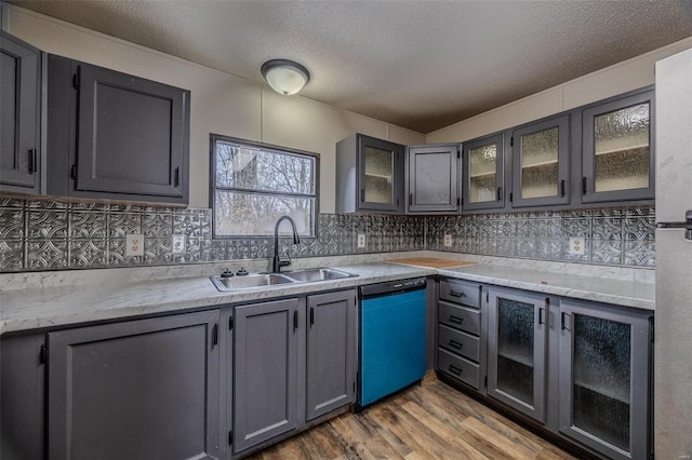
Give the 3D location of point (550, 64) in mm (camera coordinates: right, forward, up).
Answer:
(1400, 1901, 1134)

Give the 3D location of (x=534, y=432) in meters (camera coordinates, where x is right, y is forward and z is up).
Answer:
(1.17, 1.73, -1.26)

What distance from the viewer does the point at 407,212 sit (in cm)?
267

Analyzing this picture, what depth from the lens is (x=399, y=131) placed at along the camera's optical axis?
3.10 metres

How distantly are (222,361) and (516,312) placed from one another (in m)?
1.80

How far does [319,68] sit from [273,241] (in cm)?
133

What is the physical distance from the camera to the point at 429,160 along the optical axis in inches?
104

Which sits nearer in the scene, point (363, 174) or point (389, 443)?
point (389, 443)

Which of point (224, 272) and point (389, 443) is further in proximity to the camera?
point (224, 272)

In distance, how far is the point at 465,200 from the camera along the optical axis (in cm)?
253

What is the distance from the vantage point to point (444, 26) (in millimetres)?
1553

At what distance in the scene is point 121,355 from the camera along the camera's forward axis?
1.16 meters

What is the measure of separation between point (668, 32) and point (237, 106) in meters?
2.71

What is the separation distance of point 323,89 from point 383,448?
2533 mm

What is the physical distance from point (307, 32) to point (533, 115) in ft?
6.41

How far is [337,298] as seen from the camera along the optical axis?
1.78m

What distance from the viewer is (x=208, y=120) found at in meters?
1.97

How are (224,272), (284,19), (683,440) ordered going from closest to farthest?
(683,440) → (284,19) → (224,272)

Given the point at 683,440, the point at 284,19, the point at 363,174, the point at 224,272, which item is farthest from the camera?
the point at 363,174

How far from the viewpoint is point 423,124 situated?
120 inches

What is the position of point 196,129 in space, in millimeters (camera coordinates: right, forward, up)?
(-1037, 1927, 700)

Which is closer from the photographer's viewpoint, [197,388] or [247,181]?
[197,388]

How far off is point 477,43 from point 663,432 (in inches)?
83.3
